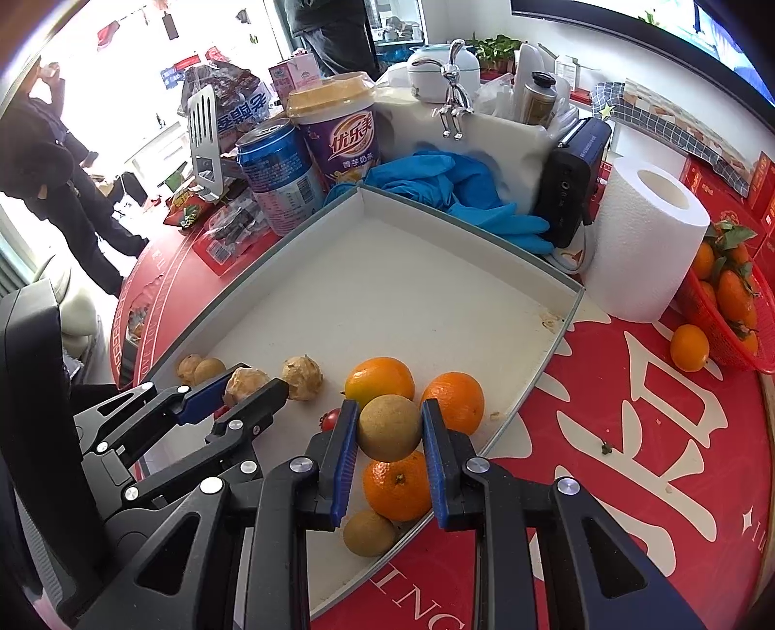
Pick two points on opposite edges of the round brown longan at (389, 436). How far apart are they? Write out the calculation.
Actual span ≈ 2.6 cm
Endpoints: (389, 394), (389, 462)
Span in pixels = 462 - 394 = 68 px
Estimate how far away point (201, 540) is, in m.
0.045
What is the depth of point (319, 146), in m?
0.222
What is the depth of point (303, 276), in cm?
24.4
